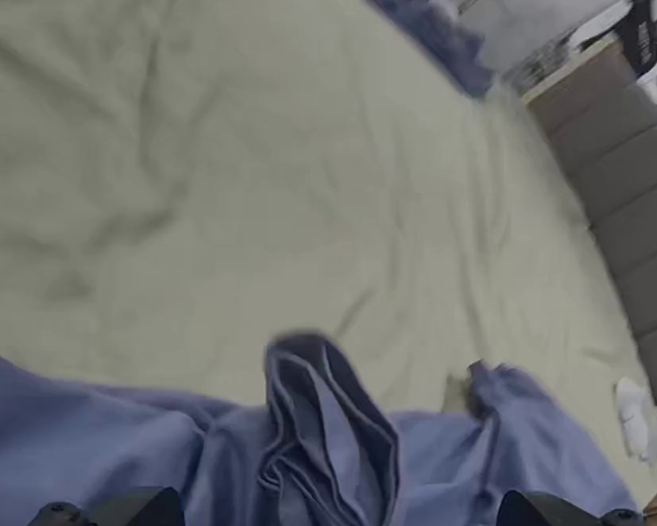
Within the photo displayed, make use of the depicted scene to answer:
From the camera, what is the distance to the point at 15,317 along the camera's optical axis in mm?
130

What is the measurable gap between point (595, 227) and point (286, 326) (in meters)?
1.10

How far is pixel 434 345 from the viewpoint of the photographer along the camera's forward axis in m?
0.30

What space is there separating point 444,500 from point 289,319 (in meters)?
0.12

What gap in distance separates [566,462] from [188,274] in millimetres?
267

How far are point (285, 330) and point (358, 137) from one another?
0.705 feet

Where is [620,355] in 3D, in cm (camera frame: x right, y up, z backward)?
(55.4, -16.8, -72.9)

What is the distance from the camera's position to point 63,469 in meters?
0.12

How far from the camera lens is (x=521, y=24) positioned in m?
2.70

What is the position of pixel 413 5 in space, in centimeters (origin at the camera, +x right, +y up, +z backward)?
(14.4, 45.4, -70.6)

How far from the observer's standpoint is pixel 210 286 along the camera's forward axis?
19.3cm

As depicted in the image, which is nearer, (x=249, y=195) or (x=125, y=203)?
(x=125, y=203)

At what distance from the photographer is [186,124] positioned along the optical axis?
23.2cm

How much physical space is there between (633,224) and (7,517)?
123.2cm

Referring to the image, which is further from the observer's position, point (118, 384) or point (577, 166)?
point (577, 166)

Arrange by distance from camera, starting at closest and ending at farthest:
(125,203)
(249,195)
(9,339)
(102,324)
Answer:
(9,339) < (102,324) < (125,203) < (249,195)

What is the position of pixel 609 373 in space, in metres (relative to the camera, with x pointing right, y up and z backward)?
(0.453, -0.172, -0.620)

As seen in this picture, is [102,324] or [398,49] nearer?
[102,324]

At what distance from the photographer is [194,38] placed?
0.912ft

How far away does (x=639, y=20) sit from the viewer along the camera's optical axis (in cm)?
232.4

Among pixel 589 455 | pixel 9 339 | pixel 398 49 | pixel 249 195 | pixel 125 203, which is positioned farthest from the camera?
pixel 398 49

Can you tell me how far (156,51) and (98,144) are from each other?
96 millimetres

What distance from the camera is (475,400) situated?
29.4 centimetres
